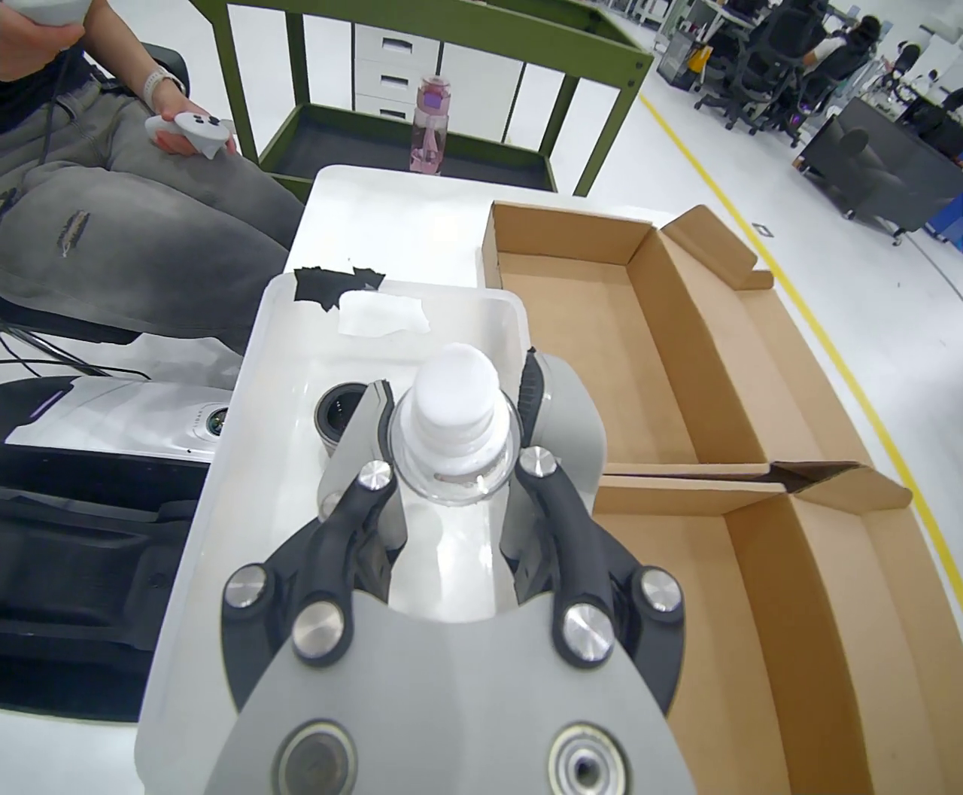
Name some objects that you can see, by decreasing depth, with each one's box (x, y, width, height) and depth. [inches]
1. black office chair: [764, 45, 108, 103], 122.8 in
2. black office chair: [694, 8, 128, 127], 106.4 in
3. white drawer cabinet: [353, 25, 169, 116], 59.9 in
4. pink water bottle: [410, 75, 41, 99], 28.9 in
5. green metal cart: [191, 0, 461, 199], 19.7 in
6. white plastic bin: [135, 274, 395, 521], 11.4 in
7. black cylindrical container: [314, 382, 53, 73], 10.4 in
8. brown cardboard box: [482, 203, 481, 592], 9.0 in

